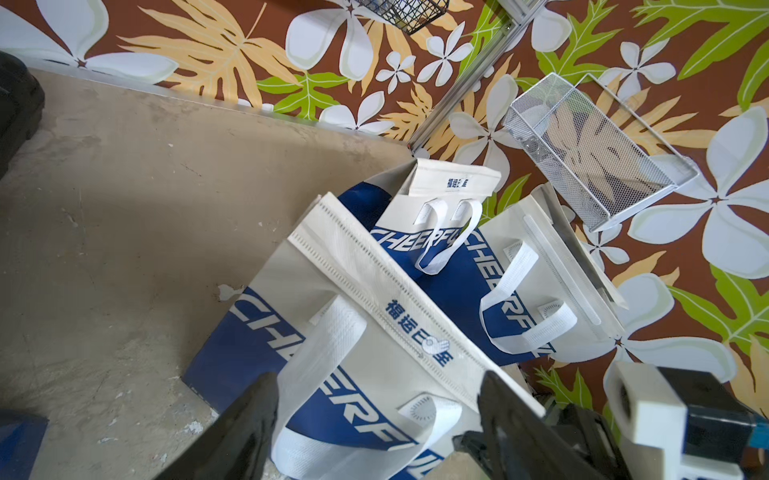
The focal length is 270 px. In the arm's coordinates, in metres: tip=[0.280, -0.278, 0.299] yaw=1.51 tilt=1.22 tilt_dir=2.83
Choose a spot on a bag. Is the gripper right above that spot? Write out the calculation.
Bag: at (380, 377)
Where the gripper would land: (286, 420)
Gap right in the picture ~ 0.049 m
Gap up in the picture ~ 0.023 m
Picture right, in the arm's axes = (cos(yaw), sin(yaw)) = (cos(1.51), sin(1.51)) = (0.061, 0.998)
Picture up, in the arm's axes = (-sin(yaw), cos(yaw)) = (-0.998, 0.061)
Move = gap right * picture right + gap up * picture up = 0.049 * (0.061, 0.998) + 0.023 * (-0.998, 0.061) = (-0.020, 0.050) m
New position = tip + move = (0.280, -0.278) + (-0.020, 0.050) = (0.260, -0.228) m
Distance to move = sqrt((-0.020)**2 + 0.050**2) = 0.054 m
Lined up (within 0.02 m)? 0.054 >= 0.02, so no
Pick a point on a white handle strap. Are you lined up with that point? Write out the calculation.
White handle strap: at (441, 259)
Where the gripper would land: (286, 420)
Gap right in the picture ~ 0.208 m
Gap up in the picture ~ 0.211 m
Picture right, in the arm's axes = (cos(yaw), sin(yaw)) = (cos(1.51), sin(1.51)) = (0.061, 0.998)
Picture up, in the arm's axes = (-sin(yaw), cos(yaw)) = (-0.998, 0.061)
Move = gap right * picture right + gap up * picture up = 0.208 * (0.061, 0.998) + 0.211 * (-0.998, 0.061) = (-0.198, 0.220) m
New position = tip + move = (0.280, -0.278) + (-0.198, 0.220) = (0.082, -0.058) m
Distance to move = sqrt((-0.198)**2 + 0.220**2) = 0.296 m
Lined up (within 0.02 m)? 0.296 >= 0.02, so no
